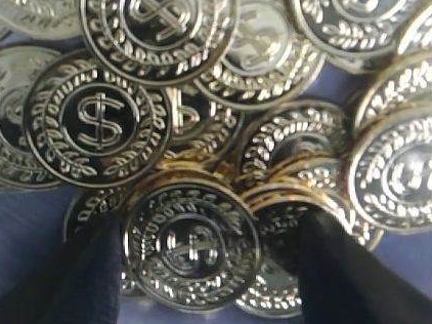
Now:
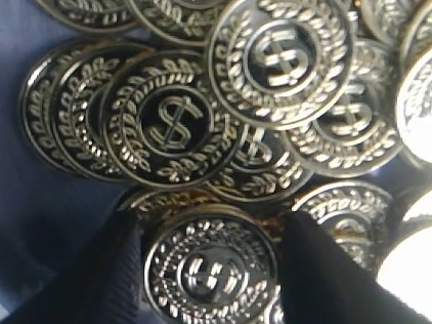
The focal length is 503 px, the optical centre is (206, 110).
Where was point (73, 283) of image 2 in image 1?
on the gripper
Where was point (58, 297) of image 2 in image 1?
on the gripper
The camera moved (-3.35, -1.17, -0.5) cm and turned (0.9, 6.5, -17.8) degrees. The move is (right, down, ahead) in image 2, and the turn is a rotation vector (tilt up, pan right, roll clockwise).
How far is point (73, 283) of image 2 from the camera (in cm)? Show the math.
Same point in image 1: it moves with the camera, so can't triangulate
Depth by eye ≈ 8.4 cm
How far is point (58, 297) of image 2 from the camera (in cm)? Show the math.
Same point in image 1: it moves with the camera, so can't triangulate
Depth by eye ≈ 8.0 cm
